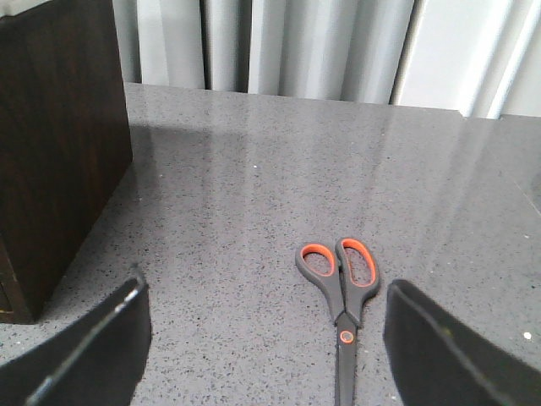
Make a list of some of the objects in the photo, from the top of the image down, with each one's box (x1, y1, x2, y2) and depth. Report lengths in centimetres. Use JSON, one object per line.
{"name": "dark brown wooden box", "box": [0, 0, 132, 323], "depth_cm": 33.9}
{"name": "orange and black scissors", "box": [295, 238, 380, 406], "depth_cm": 35.9}

